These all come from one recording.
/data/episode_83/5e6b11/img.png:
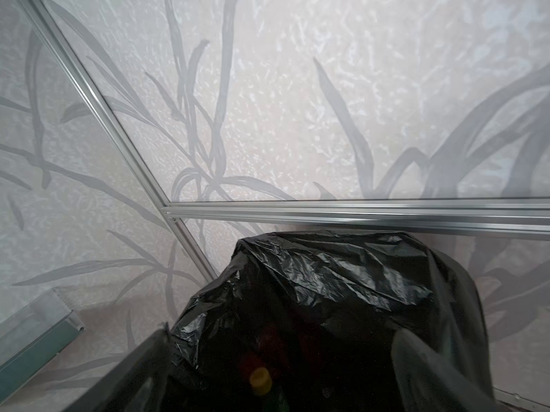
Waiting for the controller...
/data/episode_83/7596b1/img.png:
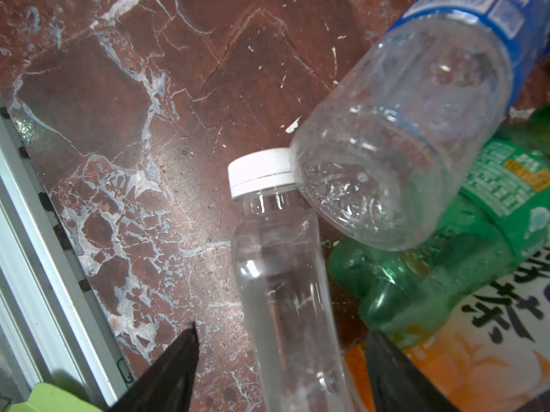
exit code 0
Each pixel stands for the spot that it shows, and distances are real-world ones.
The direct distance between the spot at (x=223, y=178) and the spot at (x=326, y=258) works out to 8.8cm.
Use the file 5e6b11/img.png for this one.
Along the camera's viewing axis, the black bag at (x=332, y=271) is 31.7cm out.
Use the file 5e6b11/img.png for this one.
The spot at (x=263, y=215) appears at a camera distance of 47.4cm.
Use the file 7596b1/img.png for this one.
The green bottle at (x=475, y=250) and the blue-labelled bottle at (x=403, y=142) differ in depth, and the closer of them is the blue-labelled bottle.
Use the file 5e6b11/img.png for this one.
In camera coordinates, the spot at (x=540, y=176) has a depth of 23.5cm.
